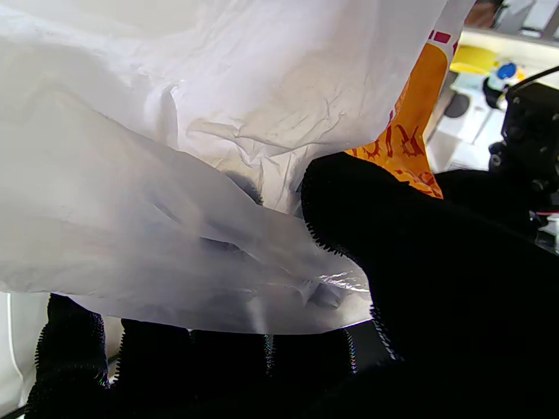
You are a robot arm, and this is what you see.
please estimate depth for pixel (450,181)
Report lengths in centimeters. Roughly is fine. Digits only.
28
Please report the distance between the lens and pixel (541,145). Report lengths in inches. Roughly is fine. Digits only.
10
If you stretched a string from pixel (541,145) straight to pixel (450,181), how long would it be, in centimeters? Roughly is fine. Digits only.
6
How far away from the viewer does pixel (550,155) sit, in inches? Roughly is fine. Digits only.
10
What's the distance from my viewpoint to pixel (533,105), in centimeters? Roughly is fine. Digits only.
24
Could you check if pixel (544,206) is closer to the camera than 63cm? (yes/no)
Yes.
